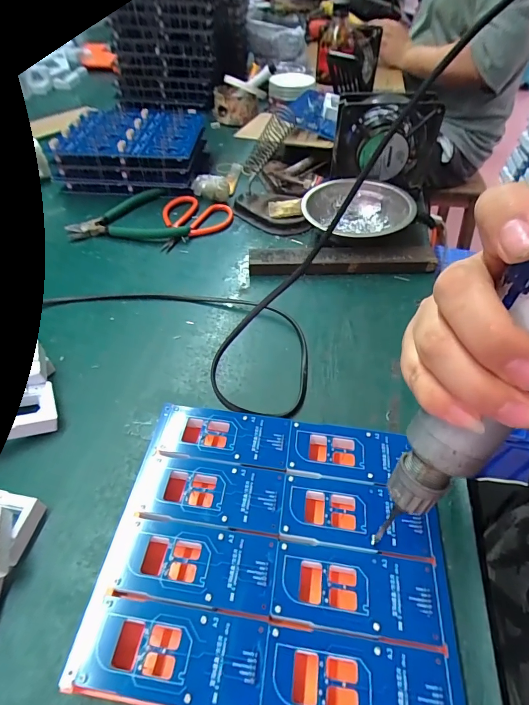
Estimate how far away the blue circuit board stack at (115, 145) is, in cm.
55.7
